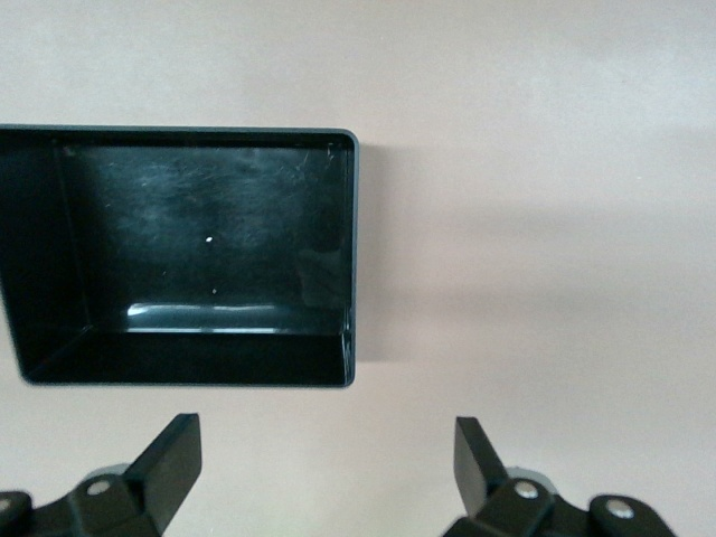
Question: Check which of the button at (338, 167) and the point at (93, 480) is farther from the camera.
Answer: not in the image

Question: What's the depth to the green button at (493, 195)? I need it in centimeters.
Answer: not in frame

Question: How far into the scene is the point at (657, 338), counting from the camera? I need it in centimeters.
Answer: 51.6 cm

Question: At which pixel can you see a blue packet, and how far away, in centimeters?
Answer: not in view

